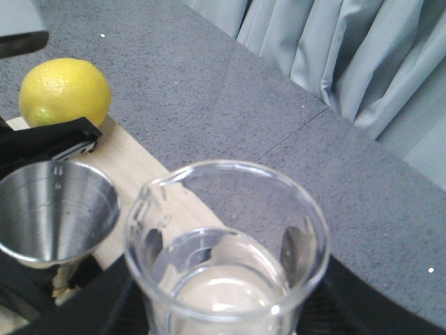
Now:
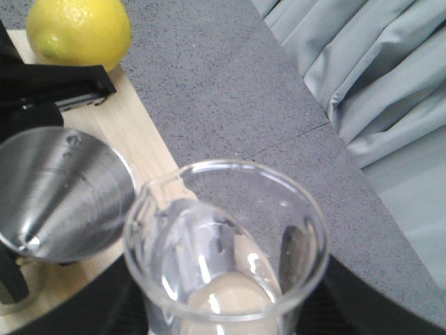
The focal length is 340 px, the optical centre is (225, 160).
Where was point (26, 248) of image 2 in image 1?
moved
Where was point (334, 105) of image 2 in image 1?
[326, 89]
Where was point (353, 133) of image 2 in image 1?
[354, 109]
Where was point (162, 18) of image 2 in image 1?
[141, 69]
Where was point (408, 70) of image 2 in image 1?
[380, 32]
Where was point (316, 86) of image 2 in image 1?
[304, 80]
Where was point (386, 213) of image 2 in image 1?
[416, 174]
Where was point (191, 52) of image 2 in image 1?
[175, 89]
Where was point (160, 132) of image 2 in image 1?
[164, 164]
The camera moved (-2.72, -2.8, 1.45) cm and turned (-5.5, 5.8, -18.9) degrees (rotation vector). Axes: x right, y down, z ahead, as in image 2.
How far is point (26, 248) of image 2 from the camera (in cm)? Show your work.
Same point in image 1: it moved, so can't triangulate
Estimated depth ≈ 10.9 cm
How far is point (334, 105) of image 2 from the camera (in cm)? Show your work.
Same point in image 1: (326, 89)
Lens distortion: small
Without the rotation = (326, 89) rotated by (5.5, -5.8, 18.9) degrees = (314, 88)
Parallax in x = 314 − 334 = -20 px
Pixels from centre = 314 − 225 = 89 px
Depth = (focal length × move right − pixels from centre × move ahead) ÷ parallax = (340 × (-2.72) − 89 × 1.45) ÷ (-20) = (-924.8 − 129.05) ÷ (-20) = -1053.85 ÷ (-20) = 52.7 cm
